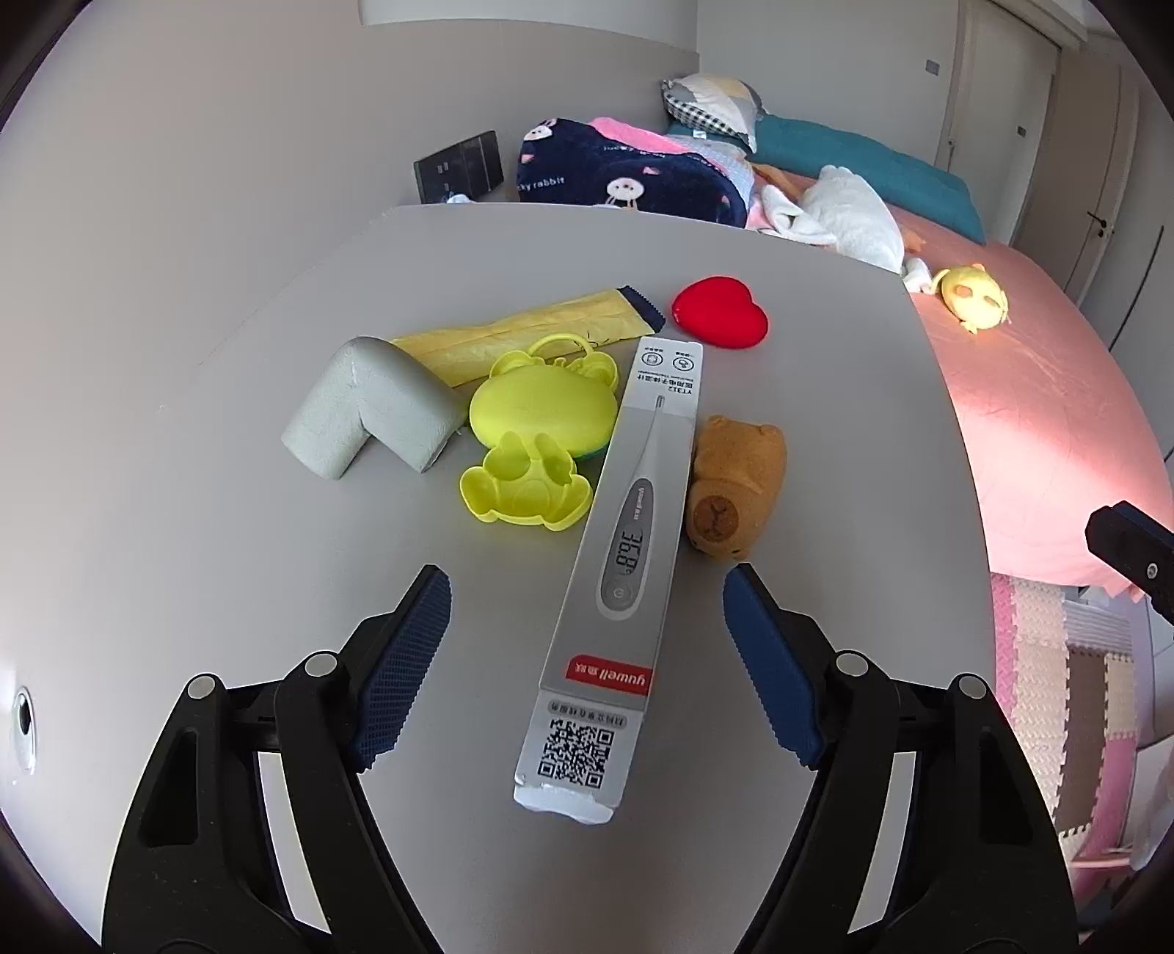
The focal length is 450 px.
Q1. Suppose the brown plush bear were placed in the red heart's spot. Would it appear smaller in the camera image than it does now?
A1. yes

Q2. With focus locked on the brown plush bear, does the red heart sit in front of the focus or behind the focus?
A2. behind the focus

